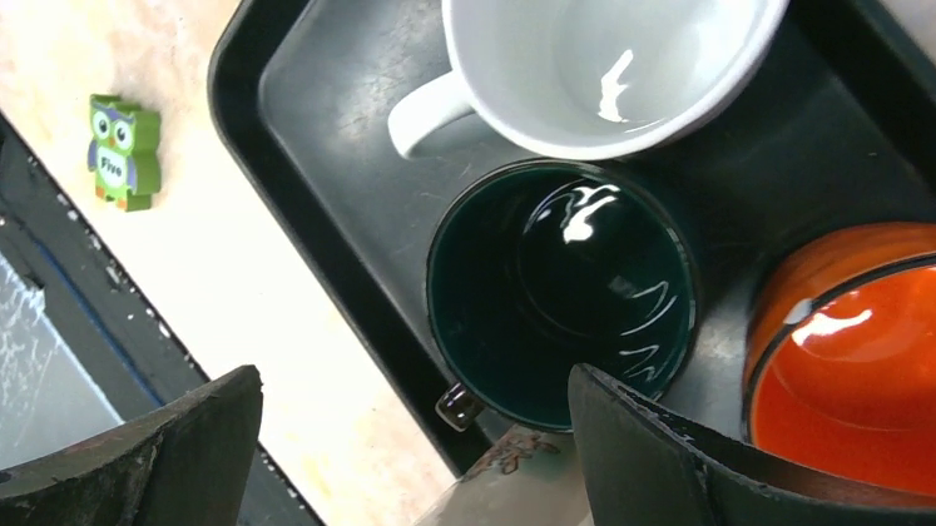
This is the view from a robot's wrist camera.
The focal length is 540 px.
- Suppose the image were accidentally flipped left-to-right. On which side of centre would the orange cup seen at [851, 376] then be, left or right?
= left
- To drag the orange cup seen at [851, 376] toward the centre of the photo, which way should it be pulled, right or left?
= left
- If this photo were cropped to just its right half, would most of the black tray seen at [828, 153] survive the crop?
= yes
